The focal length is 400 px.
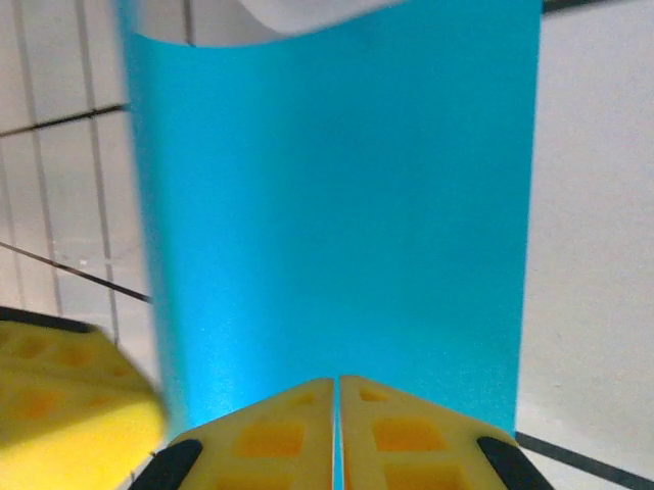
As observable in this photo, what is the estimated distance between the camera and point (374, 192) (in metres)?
0.12

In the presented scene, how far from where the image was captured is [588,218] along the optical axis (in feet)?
0.28

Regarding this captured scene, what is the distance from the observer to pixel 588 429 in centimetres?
9.0

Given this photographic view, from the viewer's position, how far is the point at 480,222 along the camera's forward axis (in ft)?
0.32

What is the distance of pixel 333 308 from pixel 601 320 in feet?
0.24

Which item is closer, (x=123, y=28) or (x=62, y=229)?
(x=123, y=28)

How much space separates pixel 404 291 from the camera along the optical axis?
11.5cm

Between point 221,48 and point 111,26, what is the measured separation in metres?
0.09

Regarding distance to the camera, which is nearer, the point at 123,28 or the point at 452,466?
the point at 452,466

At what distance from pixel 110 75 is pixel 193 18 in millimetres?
76

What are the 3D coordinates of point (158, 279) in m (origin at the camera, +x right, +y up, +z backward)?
(-0.085, -0.015, -0.205)

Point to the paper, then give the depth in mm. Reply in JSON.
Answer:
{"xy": [337, 204], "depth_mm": 126}

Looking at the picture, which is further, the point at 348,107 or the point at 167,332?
the point at 167,332

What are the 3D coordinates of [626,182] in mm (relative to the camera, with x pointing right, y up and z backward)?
(60, 13, -79)

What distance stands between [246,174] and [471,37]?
88 millimetres

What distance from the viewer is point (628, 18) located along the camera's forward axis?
0.07 meters

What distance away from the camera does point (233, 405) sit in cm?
18.1

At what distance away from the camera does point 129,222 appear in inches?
8.51
